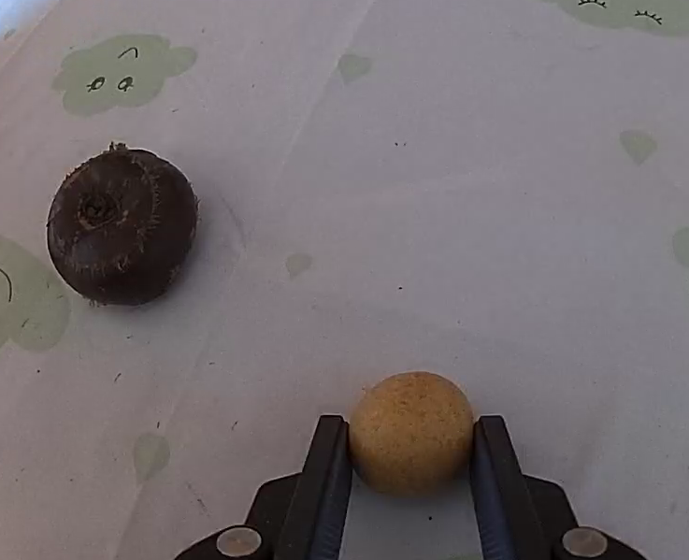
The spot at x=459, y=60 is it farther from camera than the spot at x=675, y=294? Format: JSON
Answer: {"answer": true}
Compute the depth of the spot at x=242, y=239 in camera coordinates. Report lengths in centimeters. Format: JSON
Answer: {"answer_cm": 15.7}
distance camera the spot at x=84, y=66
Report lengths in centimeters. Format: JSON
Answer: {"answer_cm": 20.8}
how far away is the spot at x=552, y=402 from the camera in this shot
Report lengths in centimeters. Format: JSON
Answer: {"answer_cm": 12.3}
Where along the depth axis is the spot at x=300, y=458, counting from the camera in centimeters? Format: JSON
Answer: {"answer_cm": 12.8}
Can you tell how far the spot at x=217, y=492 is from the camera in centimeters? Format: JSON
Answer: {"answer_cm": 12.8}
